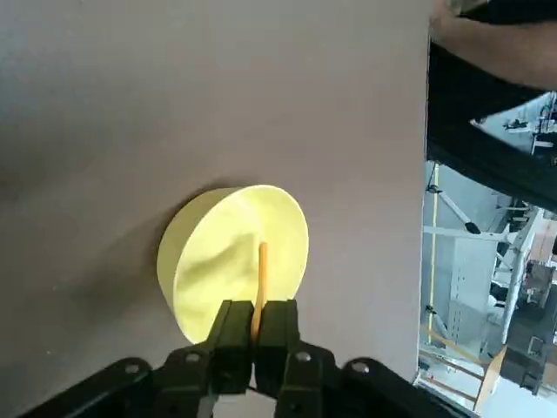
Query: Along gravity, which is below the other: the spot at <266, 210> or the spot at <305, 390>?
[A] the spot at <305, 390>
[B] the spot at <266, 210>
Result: B
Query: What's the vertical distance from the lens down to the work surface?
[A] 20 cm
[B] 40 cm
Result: A
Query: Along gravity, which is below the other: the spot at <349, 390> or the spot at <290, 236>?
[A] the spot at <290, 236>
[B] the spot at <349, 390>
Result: A
